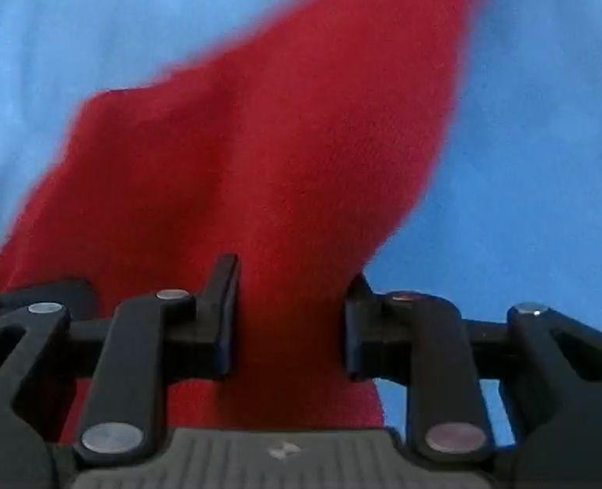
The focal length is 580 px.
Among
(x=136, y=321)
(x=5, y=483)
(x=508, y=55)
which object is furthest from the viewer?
(x=508, y=55)

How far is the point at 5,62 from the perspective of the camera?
1.600 ft

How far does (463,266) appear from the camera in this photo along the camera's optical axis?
211 millimetres

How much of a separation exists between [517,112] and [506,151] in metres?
0.02

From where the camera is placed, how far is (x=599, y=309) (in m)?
0.18

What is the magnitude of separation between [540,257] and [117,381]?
0.16 meters

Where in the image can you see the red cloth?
(275,134)

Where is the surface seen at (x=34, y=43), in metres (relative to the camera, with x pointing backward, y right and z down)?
(-0.461, -0.240, -0.174)

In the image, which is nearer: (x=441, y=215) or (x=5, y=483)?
(x=5, y=483)

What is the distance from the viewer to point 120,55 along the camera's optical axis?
0.38 meters

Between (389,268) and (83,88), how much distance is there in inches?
10.90

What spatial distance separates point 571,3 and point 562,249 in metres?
0.10

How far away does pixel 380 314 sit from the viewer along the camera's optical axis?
104 millimetres

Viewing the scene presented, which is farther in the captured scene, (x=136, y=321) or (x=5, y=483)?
(x=136, y=321)

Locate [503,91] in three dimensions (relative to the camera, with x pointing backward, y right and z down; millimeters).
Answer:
(-217, 81, -59)

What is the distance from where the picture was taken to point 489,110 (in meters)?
0.22

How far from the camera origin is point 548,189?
198 millimetres

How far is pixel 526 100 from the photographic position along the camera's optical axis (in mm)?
211
